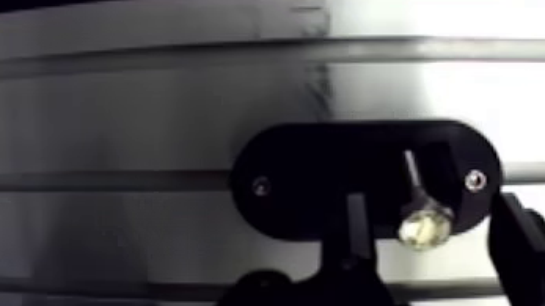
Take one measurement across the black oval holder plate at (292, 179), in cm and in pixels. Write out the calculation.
Actual size ≈ 10.6 cm
Edges: (228, 185), (503, 174)
Size in pixels = √((503 - 228)² + (185 - 174)²) = 275 px
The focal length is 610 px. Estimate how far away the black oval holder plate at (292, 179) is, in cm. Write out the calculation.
Distance from the camera = focal length · actual size / size in pixels = 610 · 10.6 / 275 = 23.5 cm
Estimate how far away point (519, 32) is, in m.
0.22
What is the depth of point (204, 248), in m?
0.24
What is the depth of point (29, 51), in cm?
22.8
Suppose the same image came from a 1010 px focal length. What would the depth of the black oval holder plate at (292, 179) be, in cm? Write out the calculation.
Distance from the camera = focal length · actual size / size in pixels = 1010 · 10.6 / 275 = 38.9 cm
